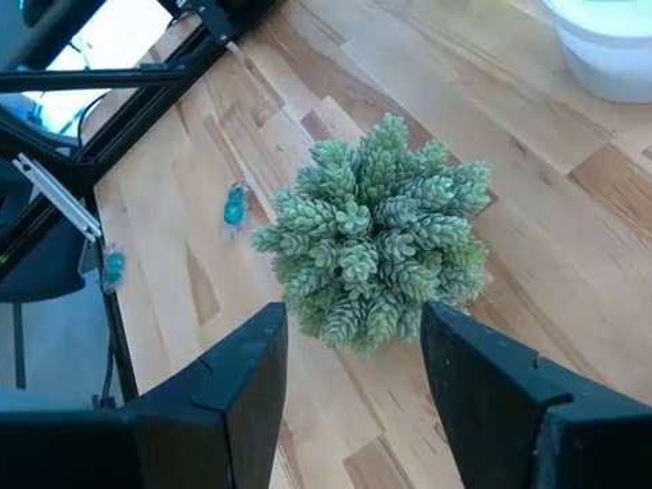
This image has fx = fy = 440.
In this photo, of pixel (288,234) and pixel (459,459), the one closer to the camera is pixel (459,459).
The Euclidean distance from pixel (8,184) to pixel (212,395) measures 1753 millimeters.
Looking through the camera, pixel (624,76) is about 301 millimeters away.
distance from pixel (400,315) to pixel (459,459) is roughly 176 millimeters
